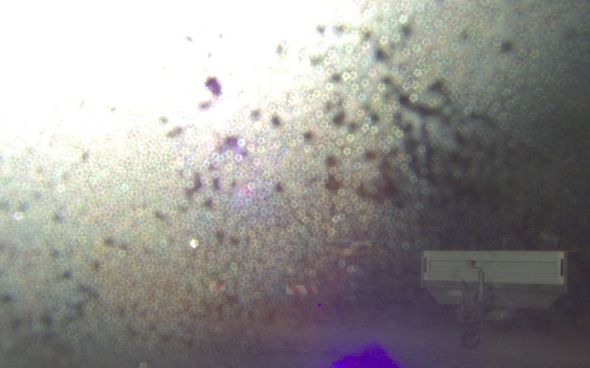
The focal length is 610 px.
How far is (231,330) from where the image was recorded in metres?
8.87

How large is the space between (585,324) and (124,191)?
24159mm

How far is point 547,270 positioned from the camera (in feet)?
25.5

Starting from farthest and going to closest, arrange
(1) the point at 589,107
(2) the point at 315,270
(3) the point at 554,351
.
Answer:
(1) the point at 589,107, (2) the point at 315,270, (3) the point at 554,351

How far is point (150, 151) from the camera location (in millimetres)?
23437

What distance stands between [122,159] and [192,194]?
15.8 metres

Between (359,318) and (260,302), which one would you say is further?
(359,318)

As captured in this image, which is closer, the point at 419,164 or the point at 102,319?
the point at 102,319

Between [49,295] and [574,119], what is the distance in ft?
45.9

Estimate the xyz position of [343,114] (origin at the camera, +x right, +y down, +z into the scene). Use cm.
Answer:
(136, -185, 1740)

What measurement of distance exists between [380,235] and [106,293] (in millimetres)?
5480

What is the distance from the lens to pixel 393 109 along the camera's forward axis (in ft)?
54.6

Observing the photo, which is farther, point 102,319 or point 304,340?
point 102,319

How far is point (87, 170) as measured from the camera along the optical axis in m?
28.2

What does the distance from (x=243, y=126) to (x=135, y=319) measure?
9.83 meters

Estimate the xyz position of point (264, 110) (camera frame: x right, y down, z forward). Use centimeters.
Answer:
(-86, -200, 1755)

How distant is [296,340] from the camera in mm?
8052

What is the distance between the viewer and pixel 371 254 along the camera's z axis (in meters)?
10.8

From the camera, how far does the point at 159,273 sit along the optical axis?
10964mm

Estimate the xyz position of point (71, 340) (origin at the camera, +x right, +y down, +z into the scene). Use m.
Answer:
(-3.17, 2.14, 8.46)

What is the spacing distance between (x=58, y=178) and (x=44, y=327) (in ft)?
75.3

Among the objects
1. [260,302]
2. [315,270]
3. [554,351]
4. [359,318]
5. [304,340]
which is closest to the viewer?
[554,351]

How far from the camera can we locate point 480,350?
7.33 meters
